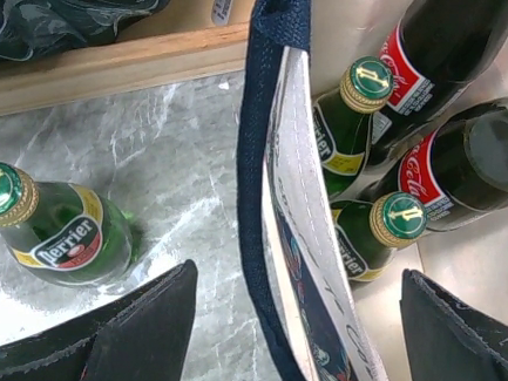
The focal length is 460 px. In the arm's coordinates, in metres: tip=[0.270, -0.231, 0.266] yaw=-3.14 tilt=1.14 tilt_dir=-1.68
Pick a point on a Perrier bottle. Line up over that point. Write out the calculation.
Perrier bottle: at (54, 232)
Where the gripper would land: (238, 313)
Error right in the image ≈ -0.109 m
Error up in the image ≈ 0.033 m
Image right, in the arm's axes = (cos(yaw), sin(yaw)) = (cos(-3.14), sin(-3.14)) = (-1.000, -0.002)
Image up, in the arm's axes = (-sin(yaw), cos(yaw)) = (0.002, -1.000)
Move = error right × image right + error up × image up = -0.109 × (-1.000, -0.002) + 0.033 × (0.002, -1.000) = (0.109, -0.033) m
Goal = tip + move = (0.270, -0.231) + (0.109, -0.033) = (0.379, -0.264) m
Distance to move = √(0.109² + (-0.033)²) = 0.114 m
Lined up before the move (within 0.02 m)? 0.114 ≥ 0.02, so no
